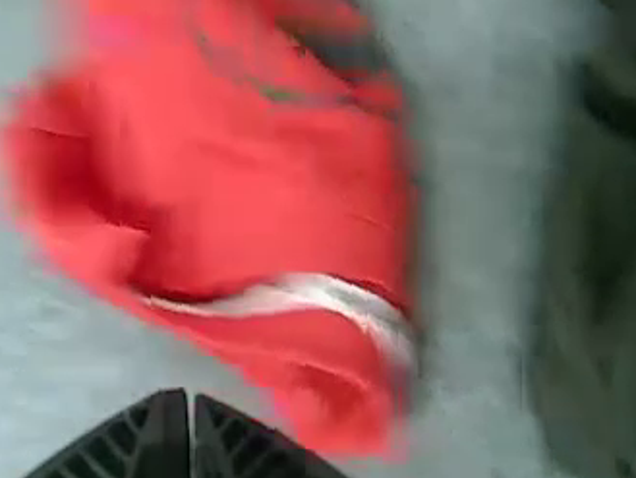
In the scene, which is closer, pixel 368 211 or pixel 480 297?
pixel 368 211

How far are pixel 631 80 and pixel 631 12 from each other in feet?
0.074

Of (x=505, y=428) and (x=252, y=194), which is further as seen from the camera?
(x=505, y=428)

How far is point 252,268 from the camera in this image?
243 mm

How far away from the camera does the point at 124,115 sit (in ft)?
0.827

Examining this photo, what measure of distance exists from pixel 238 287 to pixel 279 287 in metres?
0.012

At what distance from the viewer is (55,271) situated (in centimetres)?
29.7

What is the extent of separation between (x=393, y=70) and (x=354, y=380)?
0.106 metres

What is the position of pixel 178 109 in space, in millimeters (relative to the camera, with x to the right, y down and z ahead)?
(-40, -37, 248)

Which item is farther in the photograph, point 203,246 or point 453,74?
point 453,74

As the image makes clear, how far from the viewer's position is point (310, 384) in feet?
0.826

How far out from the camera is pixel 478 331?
280 millimetres

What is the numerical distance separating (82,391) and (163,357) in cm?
3.1

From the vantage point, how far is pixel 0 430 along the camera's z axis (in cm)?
29.4

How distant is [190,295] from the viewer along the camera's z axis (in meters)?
0.244

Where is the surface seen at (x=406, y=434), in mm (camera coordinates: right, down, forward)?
(28, 62, 279)

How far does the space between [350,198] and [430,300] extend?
2.08 inches

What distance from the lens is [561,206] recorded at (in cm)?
28.0

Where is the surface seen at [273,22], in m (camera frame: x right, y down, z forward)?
(-0.014, -0.066, 0.269)

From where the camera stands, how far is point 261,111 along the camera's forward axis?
24.7cm

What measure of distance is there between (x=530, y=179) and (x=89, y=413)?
164mm
